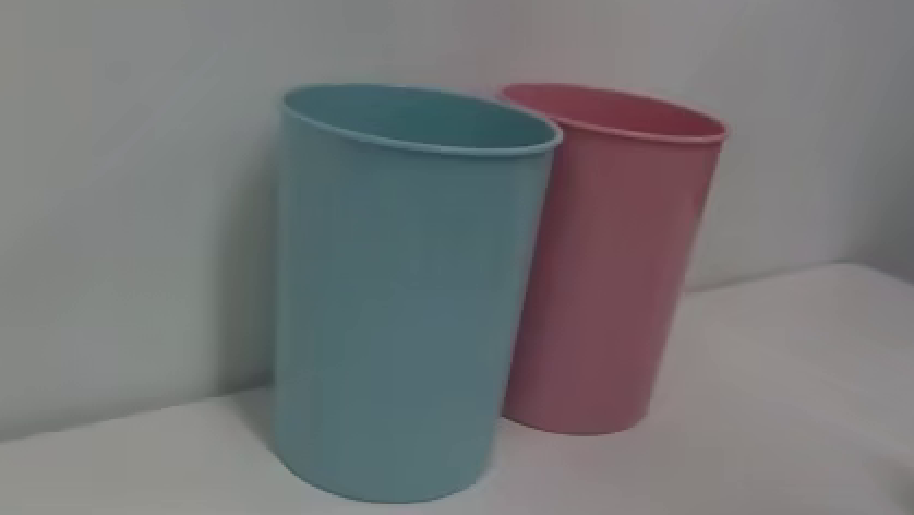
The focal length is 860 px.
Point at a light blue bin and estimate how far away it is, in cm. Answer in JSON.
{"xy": [404, 256], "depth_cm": 44.1}
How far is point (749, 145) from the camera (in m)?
0.84
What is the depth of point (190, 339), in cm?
56.4
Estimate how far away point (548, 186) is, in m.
0.54
